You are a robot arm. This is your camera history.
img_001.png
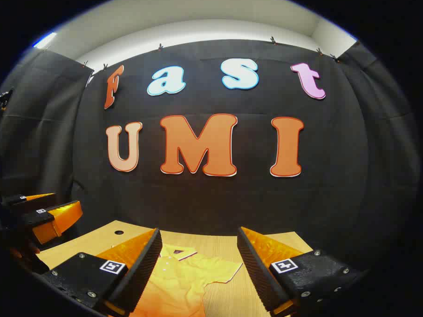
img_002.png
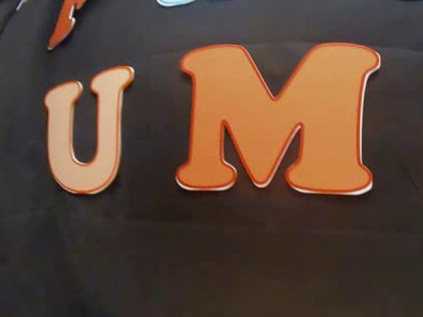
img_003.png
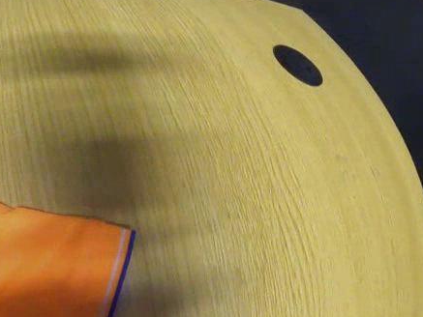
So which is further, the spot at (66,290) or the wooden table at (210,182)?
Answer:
The wooden table at (210,182).
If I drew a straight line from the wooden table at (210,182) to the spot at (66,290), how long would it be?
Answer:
10.0 cm.
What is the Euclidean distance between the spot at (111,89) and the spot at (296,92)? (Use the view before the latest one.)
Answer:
37.8 cm.
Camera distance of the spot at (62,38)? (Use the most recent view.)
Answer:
18.7 cm.
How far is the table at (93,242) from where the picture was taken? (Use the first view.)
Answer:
41.6 cm.
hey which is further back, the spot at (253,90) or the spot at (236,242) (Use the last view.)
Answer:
The spot at (253,90).
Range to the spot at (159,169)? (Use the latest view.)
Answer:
16.5 cm.
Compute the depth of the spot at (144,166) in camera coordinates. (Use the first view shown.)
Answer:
68.5 cm.
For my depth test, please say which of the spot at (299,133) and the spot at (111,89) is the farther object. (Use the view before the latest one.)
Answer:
The spot at (111,89).
